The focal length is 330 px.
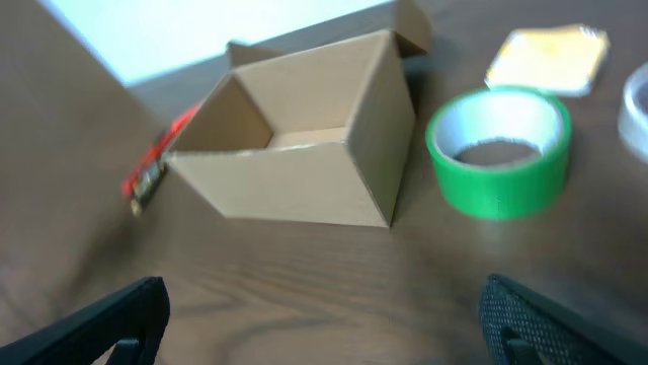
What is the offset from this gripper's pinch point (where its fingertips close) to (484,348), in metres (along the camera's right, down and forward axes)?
(0.094, 0.061, 0.091)

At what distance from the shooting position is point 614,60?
275 millimetres

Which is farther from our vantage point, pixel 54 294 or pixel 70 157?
pixel 70 157

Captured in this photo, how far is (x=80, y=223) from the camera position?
49.9cm

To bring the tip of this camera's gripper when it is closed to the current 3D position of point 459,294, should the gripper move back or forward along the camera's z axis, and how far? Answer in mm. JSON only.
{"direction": "forward", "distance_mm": 115}

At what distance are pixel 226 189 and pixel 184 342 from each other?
0.441ft

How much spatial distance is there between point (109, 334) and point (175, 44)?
0.86 meters

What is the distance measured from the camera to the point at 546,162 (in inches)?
7.74

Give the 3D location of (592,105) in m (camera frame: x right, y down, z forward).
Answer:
(0.214, -0.059, 0.256)

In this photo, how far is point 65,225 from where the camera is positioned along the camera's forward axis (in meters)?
0.52

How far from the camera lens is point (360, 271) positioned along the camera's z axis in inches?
9.86

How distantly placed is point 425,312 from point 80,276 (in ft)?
1.38

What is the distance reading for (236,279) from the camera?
0.30 metres

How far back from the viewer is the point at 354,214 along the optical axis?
0.868ft

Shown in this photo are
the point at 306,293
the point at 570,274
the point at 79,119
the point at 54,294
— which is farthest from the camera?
the point at 79,119

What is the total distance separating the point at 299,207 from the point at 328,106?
12.7cm

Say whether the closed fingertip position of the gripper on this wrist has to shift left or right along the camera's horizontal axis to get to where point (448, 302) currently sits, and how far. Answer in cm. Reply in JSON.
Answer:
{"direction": "right", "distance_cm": 8.2}

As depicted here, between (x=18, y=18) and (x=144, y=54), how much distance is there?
0.27m

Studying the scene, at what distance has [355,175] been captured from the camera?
0.22 metres

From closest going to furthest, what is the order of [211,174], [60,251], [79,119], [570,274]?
[570,274] → [211,174] → [60,251] → [79,119]

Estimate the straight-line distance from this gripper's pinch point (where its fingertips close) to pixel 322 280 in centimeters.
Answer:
17.0

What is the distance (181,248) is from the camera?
35.7 centimetres

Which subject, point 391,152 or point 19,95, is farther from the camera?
point 19,95

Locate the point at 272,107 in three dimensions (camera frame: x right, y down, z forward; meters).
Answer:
(-0.057, -0.086, 0.385)

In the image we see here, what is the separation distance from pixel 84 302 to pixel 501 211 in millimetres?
436

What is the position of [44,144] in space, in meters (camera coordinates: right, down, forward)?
(-0.689, -0.091, 0.809)

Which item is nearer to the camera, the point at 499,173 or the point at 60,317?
the point at 499,173
